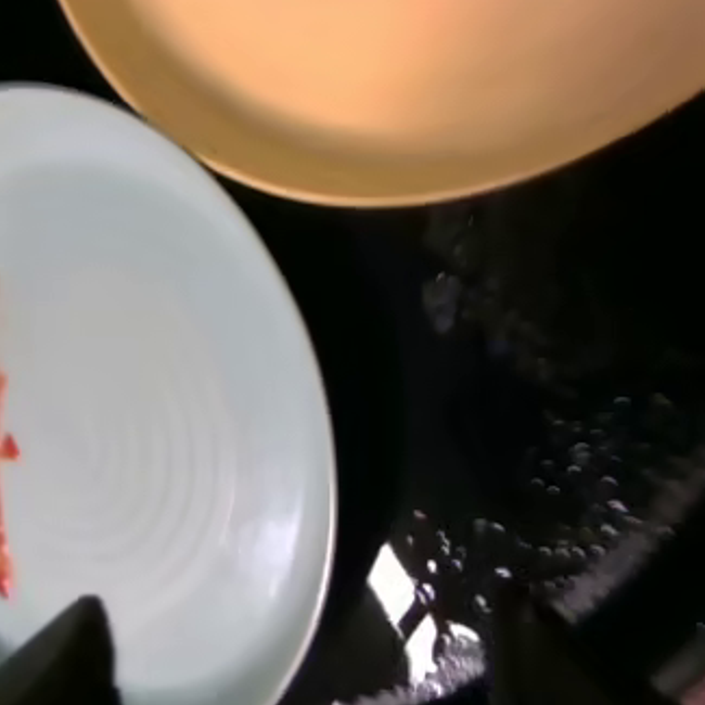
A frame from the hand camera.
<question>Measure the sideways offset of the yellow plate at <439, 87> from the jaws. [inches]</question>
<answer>1.2in to the right</answer>
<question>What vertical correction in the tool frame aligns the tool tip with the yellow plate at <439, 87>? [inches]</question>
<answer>2.6in up</answer>
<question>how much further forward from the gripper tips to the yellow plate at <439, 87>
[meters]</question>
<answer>0.077m</answer>
